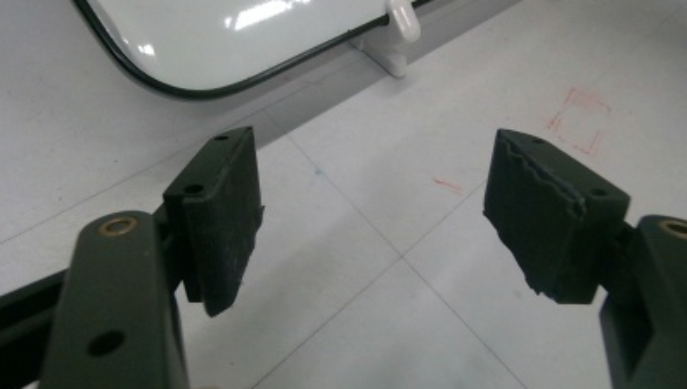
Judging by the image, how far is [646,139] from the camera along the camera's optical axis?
20.1cm

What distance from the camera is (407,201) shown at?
0.161 meters

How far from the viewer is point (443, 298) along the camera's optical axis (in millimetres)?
141

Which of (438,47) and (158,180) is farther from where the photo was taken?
(438,47)

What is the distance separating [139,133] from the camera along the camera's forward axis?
0.161 meters

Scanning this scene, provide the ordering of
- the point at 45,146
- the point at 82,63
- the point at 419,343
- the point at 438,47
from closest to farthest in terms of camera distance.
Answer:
the point at 419,343 → the point at 45,146 → the point at 82,63 → the point at 438,47

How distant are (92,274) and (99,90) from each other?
14.0cm

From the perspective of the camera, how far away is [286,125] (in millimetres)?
173

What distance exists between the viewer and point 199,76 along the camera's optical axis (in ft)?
0.441

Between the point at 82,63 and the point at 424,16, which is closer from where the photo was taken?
the point at 82,63

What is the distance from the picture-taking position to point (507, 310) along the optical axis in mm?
142

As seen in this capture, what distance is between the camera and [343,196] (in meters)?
0.158

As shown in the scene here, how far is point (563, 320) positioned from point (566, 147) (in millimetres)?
91

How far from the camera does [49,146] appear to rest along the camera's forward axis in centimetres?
15.3

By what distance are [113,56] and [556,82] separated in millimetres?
220

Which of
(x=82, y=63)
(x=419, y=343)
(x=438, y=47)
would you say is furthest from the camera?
(x=438, y=47)

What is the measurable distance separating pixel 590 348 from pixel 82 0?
0.210m

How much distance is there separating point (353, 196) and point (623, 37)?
233 millimetres

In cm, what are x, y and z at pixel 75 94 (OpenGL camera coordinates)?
(-11.9, 4.4, -16.7)

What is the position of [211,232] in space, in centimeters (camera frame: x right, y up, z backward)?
(-2.7, -0.8, -7.7)

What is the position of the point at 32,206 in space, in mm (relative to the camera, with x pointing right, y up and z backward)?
(-114, -4, -139)

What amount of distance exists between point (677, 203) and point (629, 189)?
26 millimetres

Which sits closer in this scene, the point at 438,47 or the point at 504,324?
the point at 504,324
